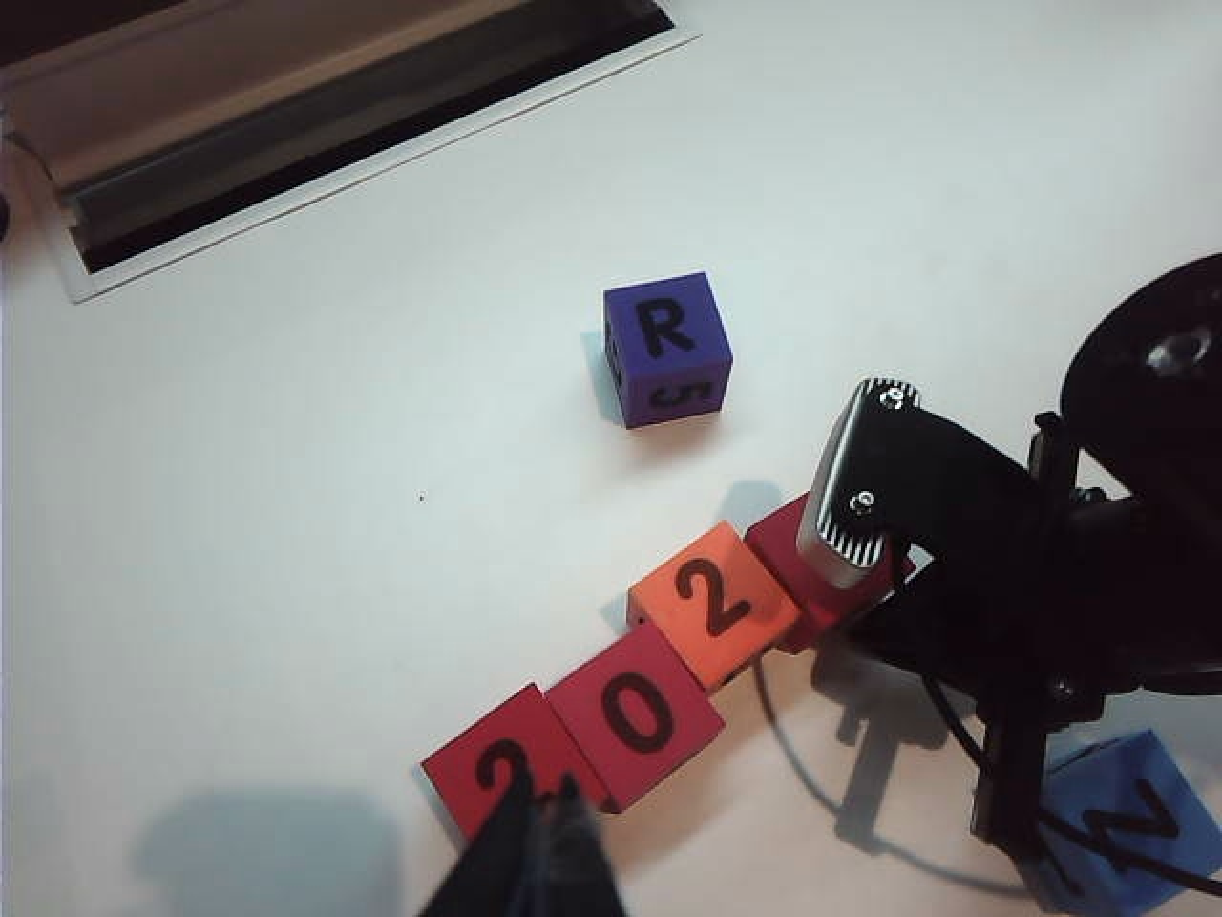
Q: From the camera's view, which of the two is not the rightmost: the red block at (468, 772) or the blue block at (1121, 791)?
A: the red block
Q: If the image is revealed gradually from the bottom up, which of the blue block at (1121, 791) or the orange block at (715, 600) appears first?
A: the blue block
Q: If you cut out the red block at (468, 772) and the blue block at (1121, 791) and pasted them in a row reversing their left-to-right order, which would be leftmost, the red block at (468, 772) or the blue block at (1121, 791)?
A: the blue block
